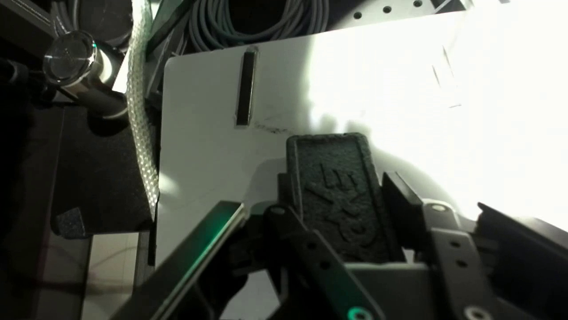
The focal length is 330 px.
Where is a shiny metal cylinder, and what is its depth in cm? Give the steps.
Position in the image: (81, 61)
Opposite edges: (73, 99), (112, 49)
Size in the image = sqrt((112 - 73)^2 + (99 - 49)^2) = 63 px
Physical size ≈ 5.9 cm
Depth = focal length * physical size / size in the image = 330 * 5.9 / 63 = 30.9 cm
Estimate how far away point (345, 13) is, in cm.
31.0
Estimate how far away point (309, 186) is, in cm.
14.5
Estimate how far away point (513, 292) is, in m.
0.113
